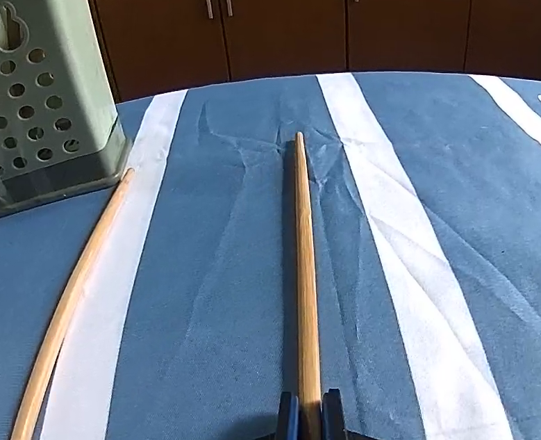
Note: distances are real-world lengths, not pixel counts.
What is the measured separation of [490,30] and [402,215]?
4.709 ft

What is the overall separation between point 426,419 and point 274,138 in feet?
0.617

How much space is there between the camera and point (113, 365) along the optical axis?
0.147m

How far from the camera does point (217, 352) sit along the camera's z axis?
147mm

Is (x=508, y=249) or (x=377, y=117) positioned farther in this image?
(x=377, y=117)

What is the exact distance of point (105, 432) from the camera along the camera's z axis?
0.126 metres

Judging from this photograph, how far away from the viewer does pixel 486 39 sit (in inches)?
50.40

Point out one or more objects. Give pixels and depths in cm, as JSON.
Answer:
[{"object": "holder", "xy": [0, 112], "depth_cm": 20.2}]

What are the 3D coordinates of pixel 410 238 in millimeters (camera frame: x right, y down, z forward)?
(61, 7, 182)

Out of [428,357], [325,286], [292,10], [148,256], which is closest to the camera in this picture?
[428,357]

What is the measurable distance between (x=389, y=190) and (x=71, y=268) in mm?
162

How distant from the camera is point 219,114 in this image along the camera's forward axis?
29.7cm

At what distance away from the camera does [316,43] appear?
4.321 ft

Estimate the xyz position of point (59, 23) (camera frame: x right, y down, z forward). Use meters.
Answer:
(-0.105, -0.102, 0.180)

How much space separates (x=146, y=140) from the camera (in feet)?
0.929

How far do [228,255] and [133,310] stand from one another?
0.154ft

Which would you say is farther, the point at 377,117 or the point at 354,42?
the point at 354,42

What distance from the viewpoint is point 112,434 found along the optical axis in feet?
0.411
